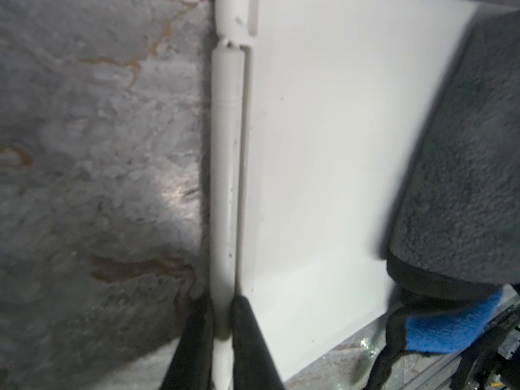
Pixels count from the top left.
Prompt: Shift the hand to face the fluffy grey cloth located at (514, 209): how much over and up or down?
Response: Right by 11.0 centimeters, then up by 2.4 centimeters.

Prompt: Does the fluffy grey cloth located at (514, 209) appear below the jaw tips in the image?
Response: No.

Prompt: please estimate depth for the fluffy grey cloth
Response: 10.6 centimeters.

